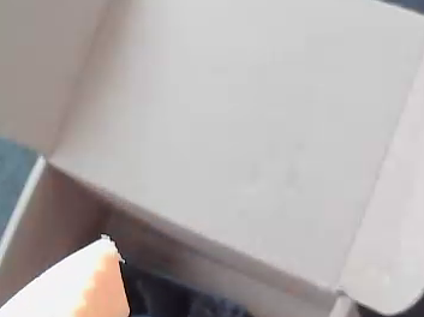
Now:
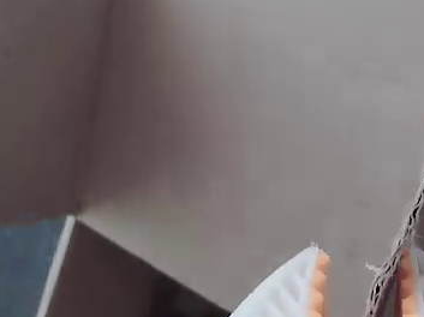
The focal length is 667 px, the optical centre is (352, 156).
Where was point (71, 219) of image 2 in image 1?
[42, 160]
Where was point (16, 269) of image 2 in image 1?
out of view
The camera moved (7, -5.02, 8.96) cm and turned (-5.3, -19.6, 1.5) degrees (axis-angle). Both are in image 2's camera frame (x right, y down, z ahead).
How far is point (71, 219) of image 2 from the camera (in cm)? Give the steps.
In image 1: (42, 160)
Lens distortion: too large to triangulate
Depth ≈ 25.5 cm
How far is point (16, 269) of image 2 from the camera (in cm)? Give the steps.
In image 1: out of view, so can't triangulate
Depth ≈ 38.8 cm
